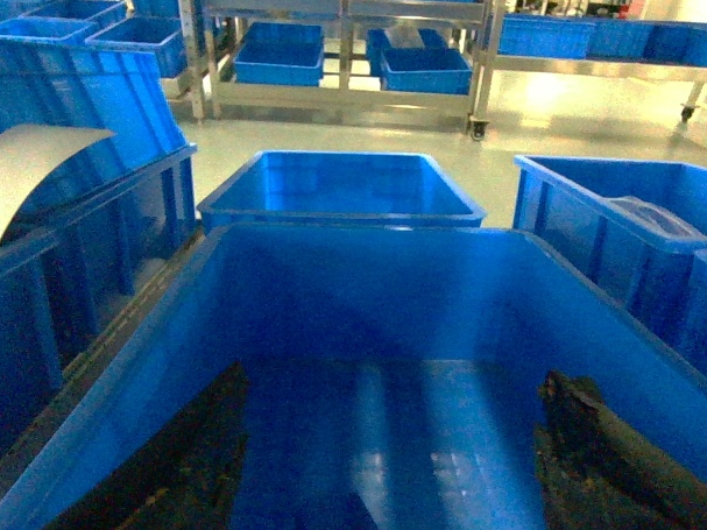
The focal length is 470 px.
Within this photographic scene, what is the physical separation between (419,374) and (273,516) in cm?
21.9

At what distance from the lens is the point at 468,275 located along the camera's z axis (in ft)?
1.60

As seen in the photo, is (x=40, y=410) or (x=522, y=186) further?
(x=522, y=186)

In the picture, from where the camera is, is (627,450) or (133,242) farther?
(133,242)

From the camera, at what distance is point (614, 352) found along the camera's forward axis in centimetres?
31.5

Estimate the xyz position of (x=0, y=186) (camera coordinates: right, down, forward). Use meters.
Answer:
(-0.300, -0.066, 0.403)

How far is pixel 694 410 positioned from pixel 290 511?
10.78 inches

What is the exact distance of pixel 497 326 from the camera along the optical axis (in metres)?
0.50

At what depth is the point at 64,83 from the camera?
542 millimetres

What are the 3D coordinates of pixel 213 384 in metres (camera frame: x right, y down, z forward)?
(-0.029, 0.025, 0.097)

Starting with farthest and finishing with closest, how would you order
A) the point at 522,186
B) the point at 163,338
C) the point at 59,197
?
the point at 522,186 > the point at 59,197 > the point at 163,338

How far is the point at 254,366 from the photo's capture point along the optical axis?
0.51 m

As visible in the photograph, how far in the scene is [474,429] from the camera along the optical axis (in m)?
0.43

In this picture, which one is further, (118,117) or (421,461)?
(118,117)

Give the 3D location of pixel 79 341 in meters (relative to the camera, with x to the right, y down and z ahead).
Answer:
(-0.294, 0.083, 0.503)

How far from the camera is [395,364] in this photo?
52.1cm

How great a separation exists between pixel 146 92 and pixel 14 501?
0.71 m

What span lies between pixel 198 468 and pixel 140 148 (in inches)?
27.60

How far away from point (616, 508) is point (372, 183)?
33.73 inches

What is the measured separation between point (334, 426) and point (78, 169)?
39.5 centimetres

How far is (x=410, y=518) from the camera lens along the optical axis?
34.7 centimetres

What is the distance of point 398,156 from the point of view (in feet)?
2.91

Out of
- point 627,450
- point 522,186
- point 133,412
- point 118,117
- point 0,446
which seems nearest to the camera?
point 627,450
